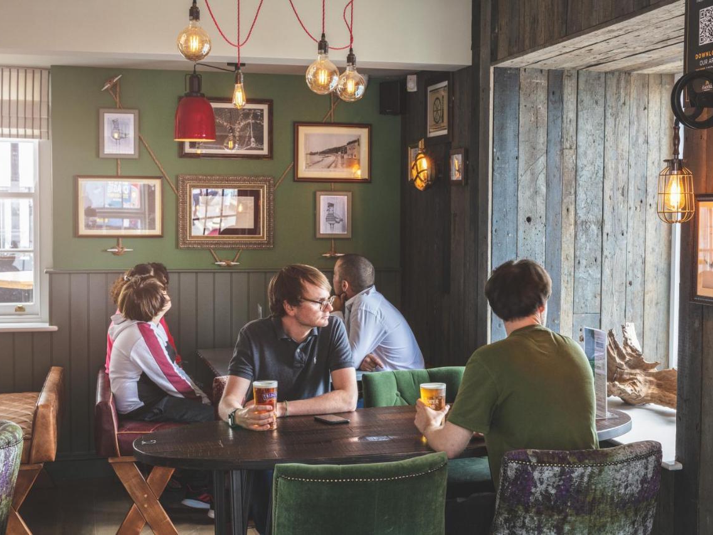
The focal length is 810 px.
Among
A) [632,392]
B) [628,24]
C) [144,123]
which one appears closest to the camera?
[628,24]

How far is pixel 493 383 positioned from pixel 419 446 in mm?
370

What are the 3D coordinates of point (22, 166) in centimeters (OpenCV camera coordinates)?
(-220, -66, 530)

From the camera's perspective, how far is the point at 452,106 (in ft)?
14.9

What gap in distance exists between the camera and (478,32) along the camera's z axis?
13.9 feet

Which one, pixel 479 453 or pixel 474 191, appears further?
pixel 474 191

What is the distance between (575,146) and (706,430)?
1.73 metres

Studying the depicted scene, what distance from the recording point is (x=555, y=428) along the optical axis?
2296 millimetres

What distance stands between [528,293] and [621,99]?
6.78 feet

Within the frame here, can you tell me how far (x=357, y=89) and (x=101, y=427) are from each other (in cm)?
194

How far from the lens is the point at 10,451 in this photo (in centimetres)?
245

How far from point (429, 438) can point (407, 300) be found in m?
3.07

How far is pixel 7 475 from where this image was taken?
8.07ft

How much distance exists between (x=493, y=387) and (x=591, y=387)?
0.30 metres

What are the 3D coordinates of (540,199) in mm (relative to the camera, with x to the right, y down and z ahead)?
(917, -340, 4046)

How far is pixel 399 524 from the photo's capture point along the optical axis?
1999 millimetres

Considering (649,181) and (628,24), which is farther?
(649,181)

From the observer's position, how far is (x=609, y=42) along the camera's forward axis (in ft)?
11.2

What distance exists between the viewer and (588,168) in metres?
4.04

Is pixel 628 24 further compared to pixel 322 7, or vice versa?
pixel 322 7

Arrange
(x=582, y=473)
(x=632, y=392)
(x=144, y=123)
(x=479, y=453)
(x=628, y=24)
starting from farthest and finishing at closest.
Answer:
(x=144, y=123), (x=632, y=392), (x=628, y=24), (x=479, y=453), (x=582, y=473)

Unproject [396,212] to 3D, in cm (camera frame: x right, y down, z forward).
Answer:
(28, -38, 560)

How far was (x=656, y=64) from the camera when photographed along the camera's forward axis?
3.86 metres
